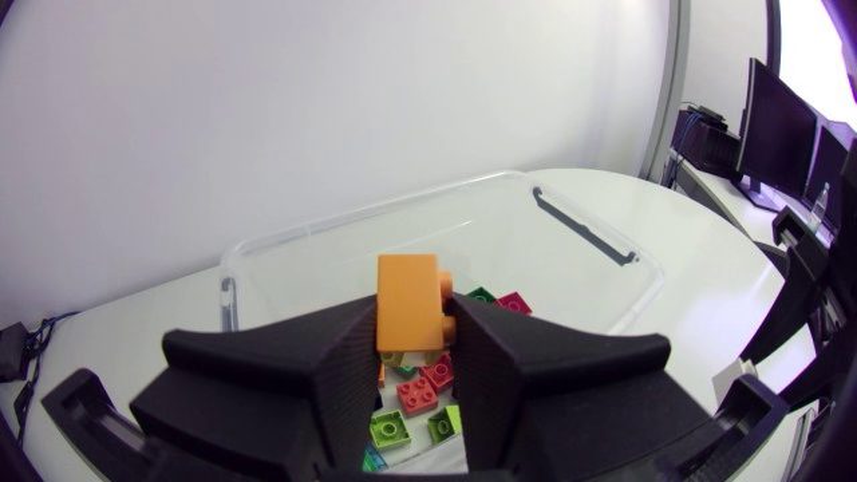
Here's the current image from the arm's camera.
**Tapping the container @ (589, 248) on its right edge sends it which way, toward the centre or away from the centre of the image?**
toward the centre

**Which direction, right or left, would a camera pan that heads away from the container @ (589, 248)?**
left

